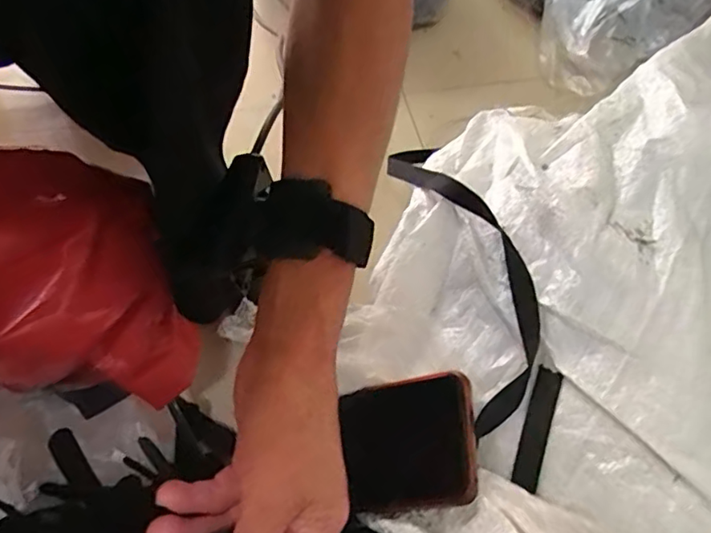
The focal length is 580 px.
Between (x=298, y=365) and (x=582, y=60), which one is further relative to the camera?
(x=582, y=60)

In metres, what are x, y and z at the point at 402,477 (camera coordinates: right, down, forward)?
(0.027, 0.123, 0.340)

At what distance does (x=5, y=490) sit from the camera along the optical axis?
1.228 feet

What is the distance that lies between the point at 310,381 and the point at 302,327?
0.076ft

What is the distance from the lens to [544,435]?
326mm

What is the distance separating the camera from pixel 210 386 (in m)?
0.478

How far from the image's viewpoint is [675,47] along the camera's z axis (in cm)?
48.4

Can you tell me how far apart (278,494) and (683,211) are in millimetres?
304

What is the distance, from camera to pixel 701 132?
1.255ft

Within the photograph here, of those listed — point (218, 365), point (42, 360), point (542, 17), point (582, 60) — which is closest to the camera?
point (42, 360)

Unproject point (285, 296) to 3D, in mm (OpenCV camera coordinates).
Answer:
(-31, 13, 255)

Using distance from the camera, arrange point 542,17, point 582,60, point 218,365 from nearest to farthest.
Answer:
point 218,365, point 582,60, point 542,17

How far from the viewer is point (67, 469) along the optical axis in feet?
1.173

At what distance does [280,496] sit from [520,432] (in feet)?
0.517

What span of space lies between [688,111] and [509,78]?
0.393 meters

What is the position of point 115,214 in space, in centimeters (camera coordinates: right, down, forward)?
(-13.6, -2.9, 32.8)

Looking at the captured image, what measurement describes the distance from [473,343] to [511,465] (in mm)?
79

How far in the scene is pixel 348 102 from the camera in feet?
0.830

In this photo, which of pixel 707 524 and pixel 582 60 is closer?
pixel 707 524

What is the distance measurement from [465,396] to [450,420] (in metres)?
0.016

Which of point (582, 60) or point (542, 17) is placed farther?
point (542, 17)

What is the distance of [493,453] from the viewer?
337 mm

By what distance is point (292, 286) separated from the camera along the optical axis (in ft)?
0.830
